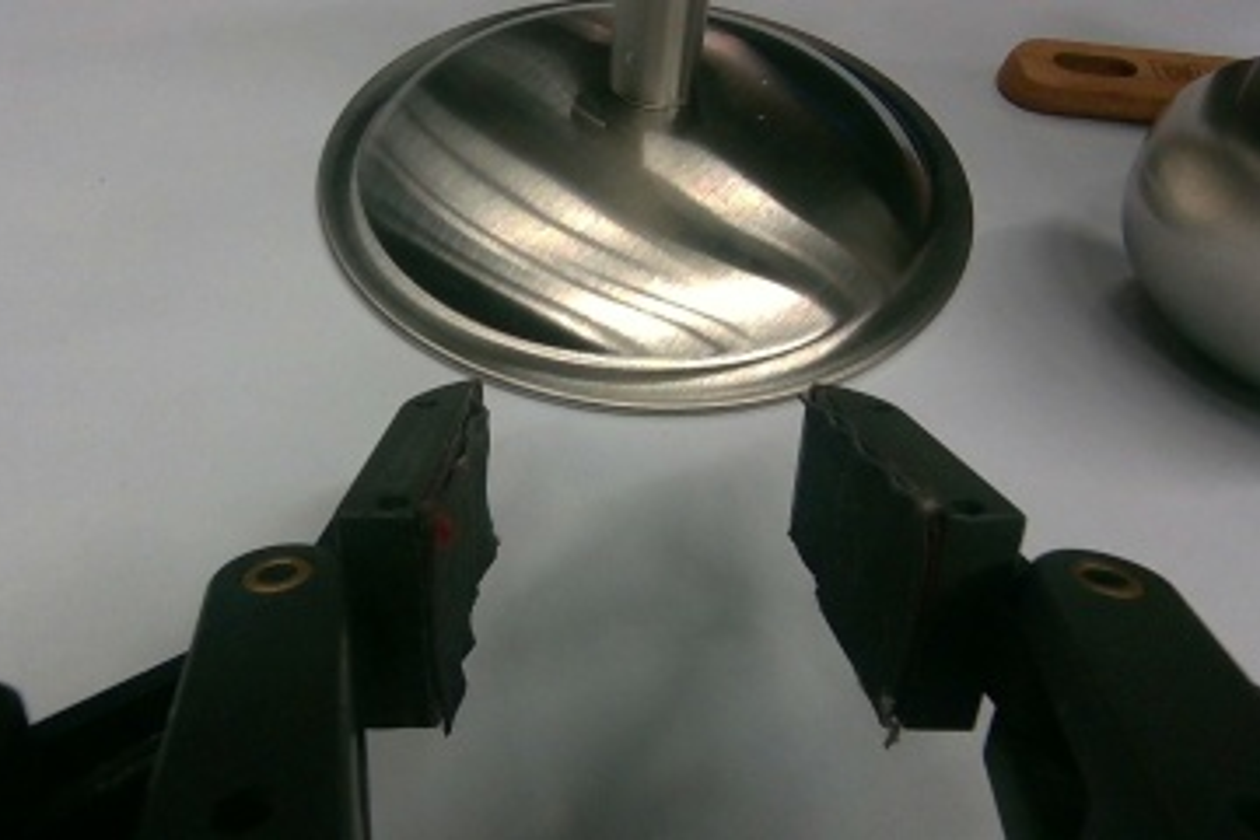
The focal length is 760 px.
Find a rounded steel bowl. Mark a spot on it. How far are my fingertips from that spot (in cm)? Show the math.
Where the fingertips would meet: pixel (638, 471), depth ≈ 11.4 cm
Rounded steel bowl: pixel (1230, 218), depth ≈ 12.0 cm
Ahead = object depth - fingertip depth = 12.0 - 11.4 = 0.6 cm
Right of the fingertips ≈ 9.5 cm
Down from the fingertips ≈ -4.0 cm
Distance = √(ahead² + right² + down²) = √(0.6² + 9.5² + (-4.0)²) = 10.3 cm
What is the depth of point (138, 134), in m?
0.186
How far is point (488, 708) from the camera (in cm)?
10.7
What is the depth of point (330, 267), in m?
0.159
